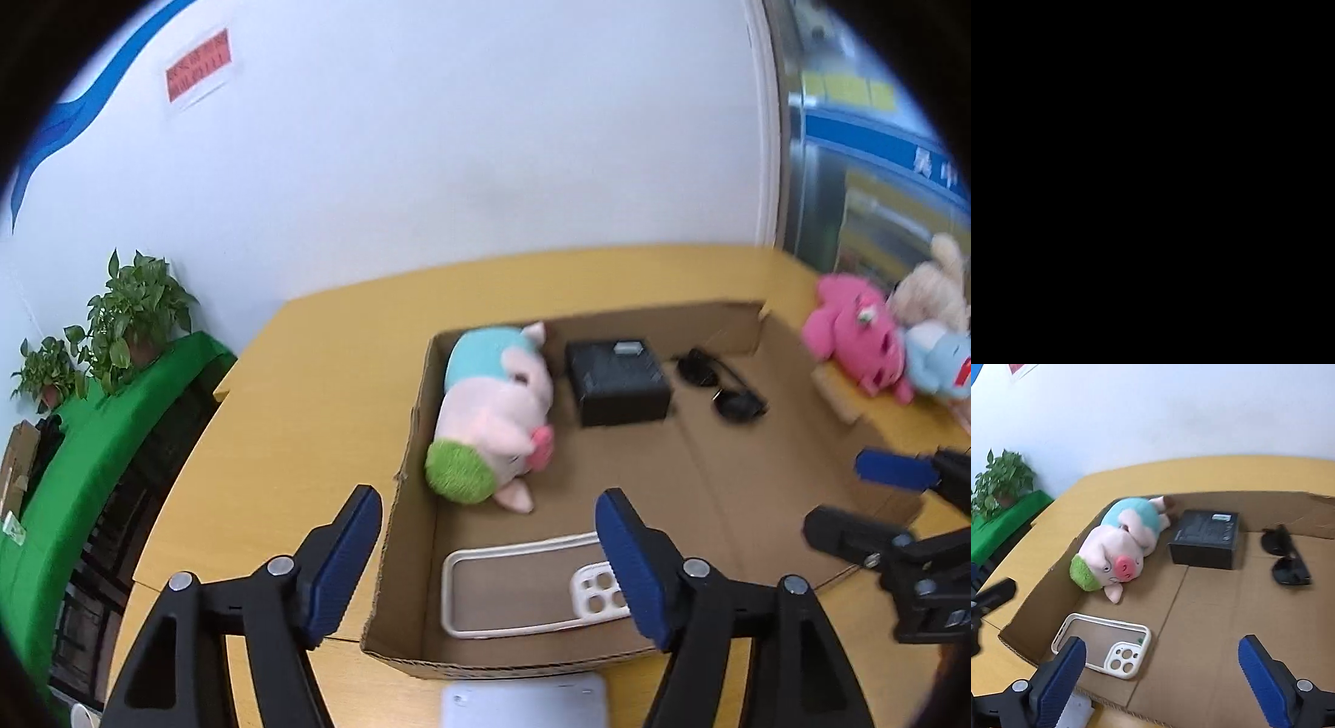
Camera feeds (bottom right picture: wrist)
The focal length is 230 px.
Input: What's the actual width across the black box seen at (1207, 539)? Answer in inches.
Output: roughly 3.9 inches
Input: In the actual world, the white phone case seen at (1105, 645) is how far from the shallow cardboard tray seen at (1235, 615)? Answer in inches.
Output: roughly 7.0 inches
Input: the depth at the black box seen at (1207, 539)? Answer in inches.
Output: roughly 13.1 inches
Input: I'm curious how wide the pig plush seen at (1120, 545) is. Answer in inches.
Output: roughly 3.6 inches
